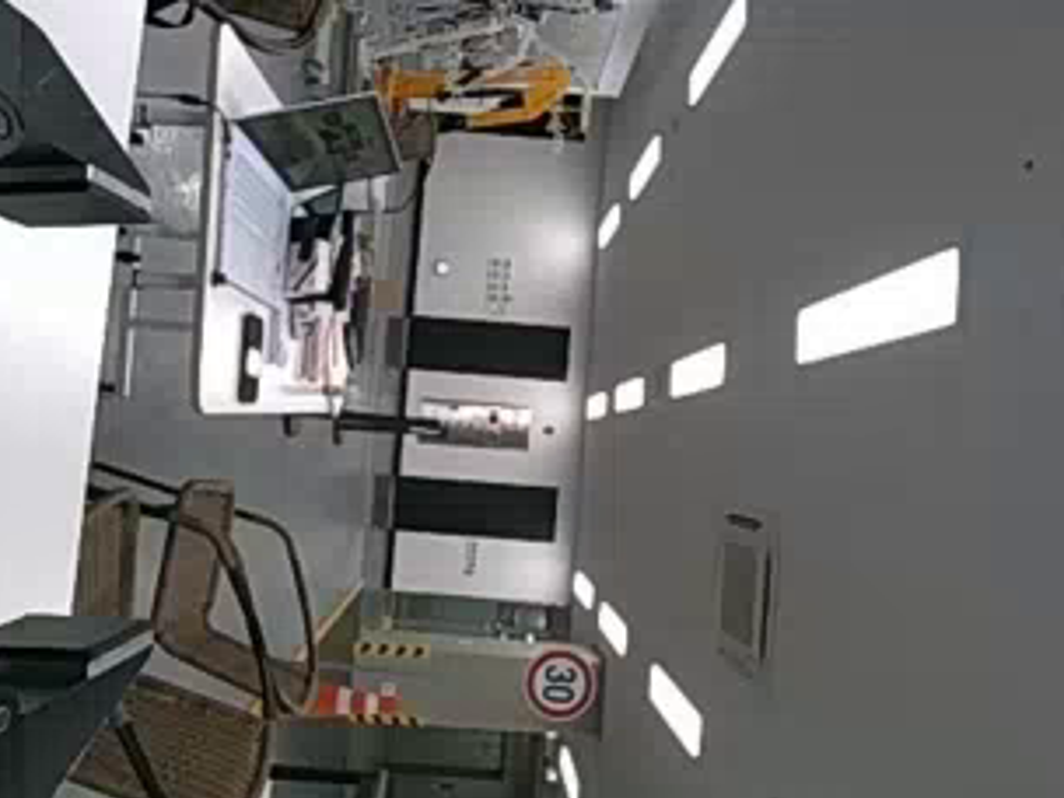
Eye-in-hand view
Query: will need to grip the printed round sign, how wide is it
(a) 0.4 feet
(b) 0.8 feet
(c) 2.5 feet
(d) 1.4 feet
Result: d
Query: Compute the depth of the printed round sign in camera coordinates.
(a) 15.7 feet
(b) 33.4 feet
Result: a
